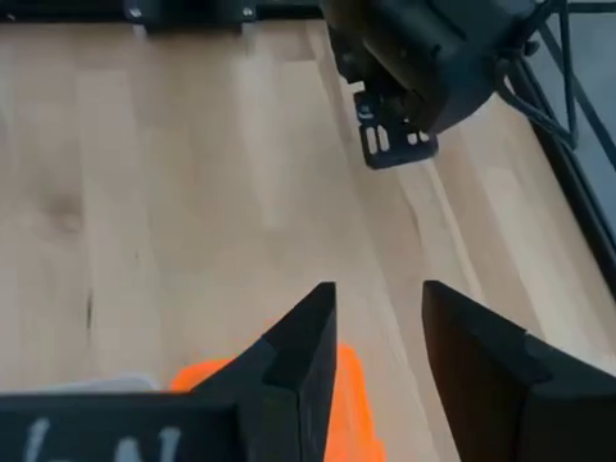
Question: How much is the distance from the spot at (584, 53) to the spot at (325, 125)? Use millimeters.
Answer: Roughly 2128mm

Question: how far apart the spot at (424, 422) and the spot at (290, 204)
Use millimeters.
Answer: Roughly 221mm

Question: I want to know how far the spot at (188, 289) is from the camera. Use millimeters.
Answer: Roughly 348mm

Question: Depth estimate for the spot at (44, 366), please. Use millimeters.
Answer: Roughly 313mm

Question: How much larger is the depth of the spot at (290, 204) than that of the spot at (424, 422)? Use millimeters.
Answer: Roughly 52mm

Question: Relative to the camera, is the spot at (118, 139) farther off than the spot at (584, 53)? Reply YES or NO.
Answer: NO

